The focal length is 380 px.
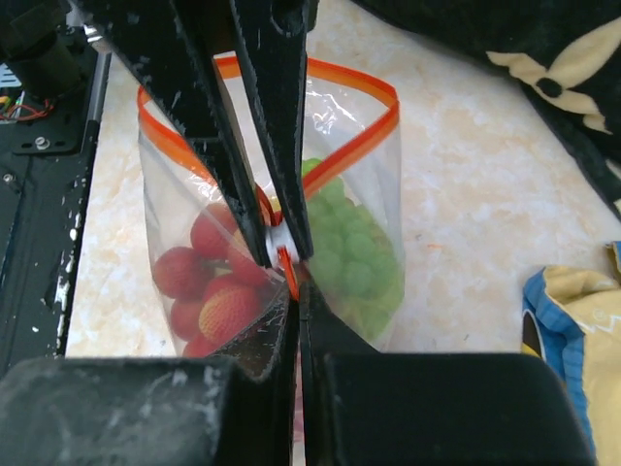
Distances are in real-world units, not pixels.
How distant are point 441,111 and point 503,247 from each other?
0.593 ft

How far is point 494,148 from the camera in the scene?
43.5cm

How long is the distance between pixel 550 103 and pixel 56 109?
0.571 m

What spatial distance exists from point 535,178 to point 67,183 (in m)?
0.509

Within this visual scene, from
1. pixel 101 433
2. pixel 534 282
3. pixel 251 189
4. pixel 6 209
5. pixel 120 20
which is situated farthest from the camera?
pixel 6 209

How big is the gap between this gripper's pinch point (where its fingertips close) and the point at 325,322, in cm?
4.9

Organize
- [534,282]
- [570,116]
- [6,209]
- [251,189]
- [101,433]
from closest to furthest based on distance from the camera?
[101,433]
[251,189]
[534,282]
[6,209]
[570,116]

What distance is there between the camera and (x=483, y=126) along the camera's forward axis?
1.468 feet

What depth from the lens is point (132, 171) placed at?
40.9 cm

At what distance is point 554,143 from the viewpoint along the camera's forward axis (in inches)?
17.31

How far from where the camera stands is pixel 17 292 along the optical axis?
0.350 meters

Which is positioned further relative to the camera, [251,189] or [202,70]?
[251,189]

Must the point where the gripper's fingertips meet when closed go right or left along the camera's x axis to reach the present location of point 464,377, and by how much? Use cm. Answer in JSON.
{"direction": "right", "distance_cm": 1.7}

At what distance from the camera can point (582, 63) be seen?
36.7 cm

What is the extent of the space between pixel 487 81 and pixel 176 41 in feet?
1.630

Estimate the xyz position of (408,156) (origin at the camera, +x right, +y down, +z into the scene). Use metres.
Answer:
(0.110, -0.089, 0.427)

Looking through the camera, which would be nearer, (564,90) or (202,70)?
(202,70)

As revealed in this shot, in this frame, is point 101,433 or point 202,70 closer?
point 101,433

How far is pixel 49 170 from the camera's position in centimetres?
40.6

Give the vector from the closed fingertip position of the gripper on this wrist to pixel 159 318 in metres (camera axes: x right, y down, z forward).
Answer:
(-0.134, 0.055, 0.197)

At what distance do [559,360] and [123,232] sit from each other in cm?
41.7

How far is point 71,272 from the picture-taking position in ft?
1.188

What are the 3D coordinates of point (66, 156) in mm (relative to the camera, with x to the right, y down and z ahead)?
(-268, -87, 414)

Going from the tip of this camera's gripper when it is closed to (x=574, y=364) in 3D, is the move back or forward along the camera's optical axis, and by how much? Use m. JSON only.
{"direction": "forward", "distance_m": 0.147}

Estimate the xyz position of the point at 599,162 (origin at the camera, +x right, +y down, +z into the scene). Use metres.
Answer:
(0.318, -0.081, 0.413)

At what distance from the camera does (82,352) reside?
1.090ft
